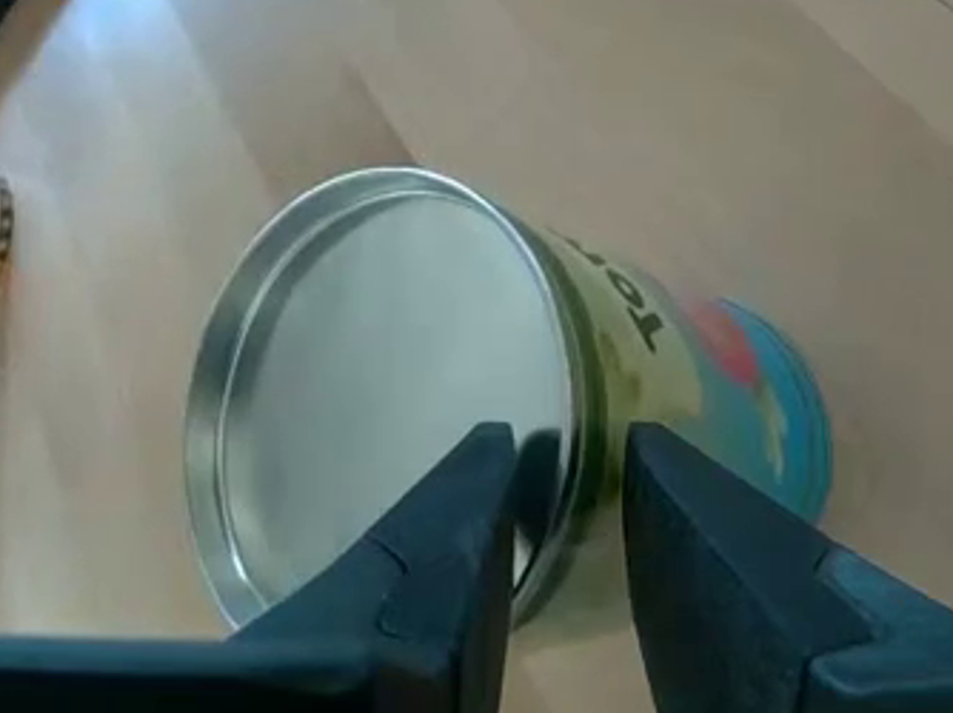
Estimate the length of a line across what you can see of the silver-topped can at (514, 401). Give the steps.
Actual size ≈ 11.7 cm
Opposite edges: (193, 393), (823, 409)
Apparent size = √((823 - 193)² + (409 - 393)²) = 630 px
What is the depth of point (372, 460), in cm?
12.7
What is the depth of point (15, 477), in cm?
35.8
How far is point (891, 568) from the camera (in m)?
0.168
